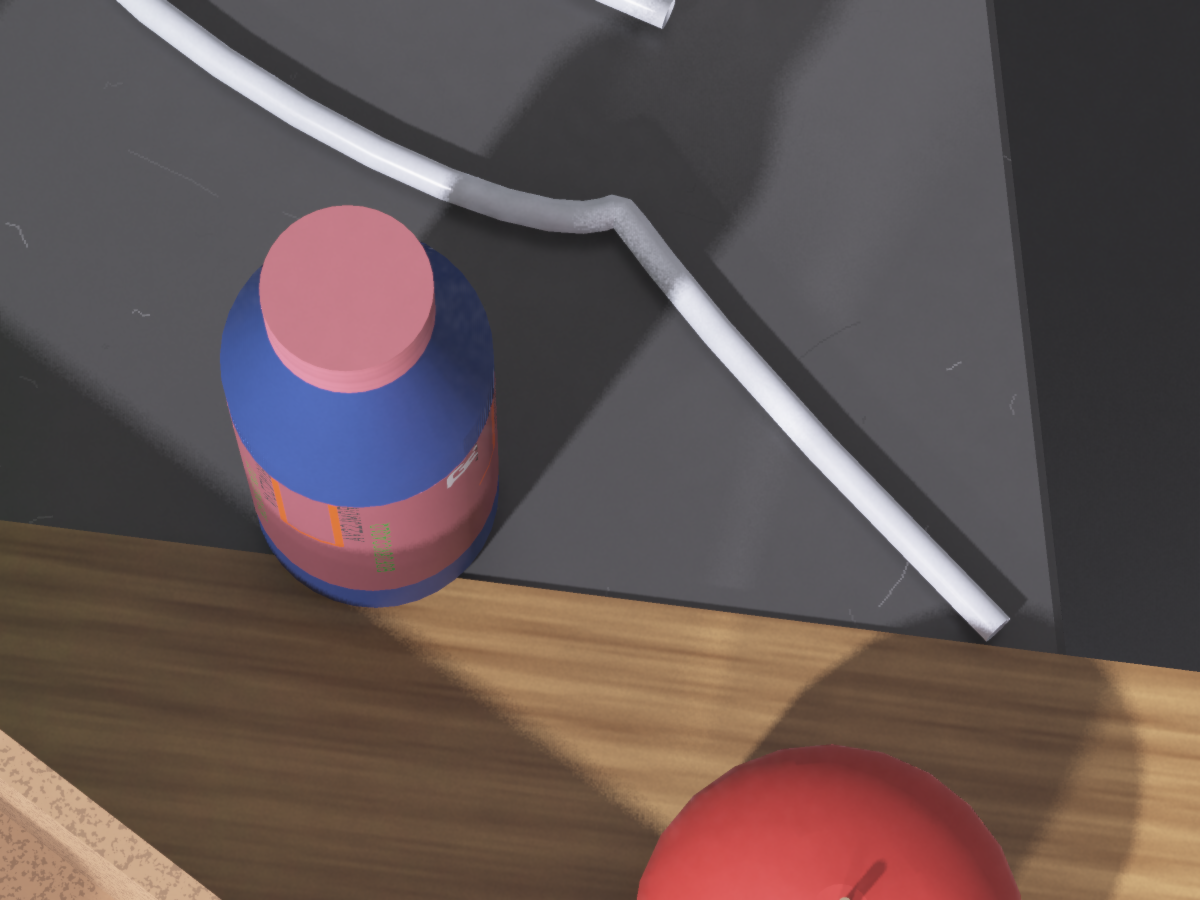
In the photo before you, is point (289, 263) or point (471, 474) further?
point (471, 474)

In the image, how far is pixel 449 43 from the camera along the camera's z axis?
33.25 inches

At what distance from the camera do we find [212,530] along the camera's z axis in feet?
2.674

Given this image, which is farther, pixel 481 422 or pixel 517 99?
pixel 517 99

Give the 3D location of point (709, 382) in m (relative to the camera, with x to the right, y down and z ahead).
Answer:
(0.023, -0.014, 0.825)

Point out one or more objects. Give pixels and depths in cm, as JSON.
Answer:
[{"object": "bottle", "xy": [364, 408], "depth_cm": 70.3}]

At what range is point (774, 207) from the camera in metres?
0.836

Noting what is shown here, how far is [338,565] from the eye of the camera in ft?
2.551

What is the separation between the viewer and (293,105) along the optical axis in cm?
83.1

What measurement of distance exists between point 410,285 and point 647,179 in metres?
0.157

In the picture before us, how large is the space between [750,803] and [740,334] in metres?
0.120

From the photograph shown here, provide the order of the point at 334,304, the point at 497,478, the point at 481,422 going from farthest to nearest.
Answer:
the point at 497,478
the point at 481,422
the point at 334,304

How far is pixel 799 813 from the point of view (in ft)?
2.407

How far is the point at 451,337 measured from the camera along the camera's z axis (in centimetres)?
71.1

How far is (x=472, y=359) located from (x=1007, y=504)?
149 mm

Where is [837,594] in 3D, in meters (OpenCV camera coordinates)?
(0.048, 0.029, 0.813)

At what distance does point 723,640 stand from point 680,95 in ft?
0.388

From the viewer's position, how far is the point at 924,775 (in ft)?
2.463
